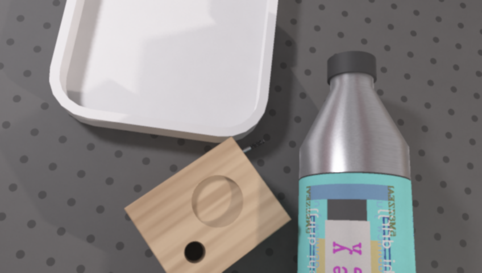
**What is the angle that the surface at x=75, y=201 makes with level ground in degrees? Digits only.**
0

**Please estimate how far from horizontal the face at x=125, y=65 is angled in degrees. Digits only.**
0

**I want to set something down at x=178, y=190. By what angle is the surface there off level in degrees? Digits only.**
0

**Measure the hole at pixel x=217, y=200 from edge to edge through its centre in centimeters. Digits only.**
2.8

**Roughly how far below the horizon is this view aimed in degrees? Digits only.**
74

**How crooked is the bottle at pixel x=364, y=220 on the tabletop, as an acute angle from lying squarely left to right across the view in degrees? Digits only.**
87

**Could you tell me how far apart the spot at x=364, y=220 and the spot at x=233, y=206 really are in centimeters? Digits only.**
6.8

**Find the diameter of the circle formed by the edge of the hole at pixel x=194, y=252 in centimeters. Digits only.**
1.1

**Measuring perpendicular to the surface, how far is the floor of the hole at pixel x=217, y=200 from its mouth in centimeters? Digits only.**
0.3

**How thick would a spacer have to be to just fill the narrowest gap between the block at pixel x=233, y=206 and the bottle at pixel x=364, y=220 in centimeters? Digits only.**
0.7

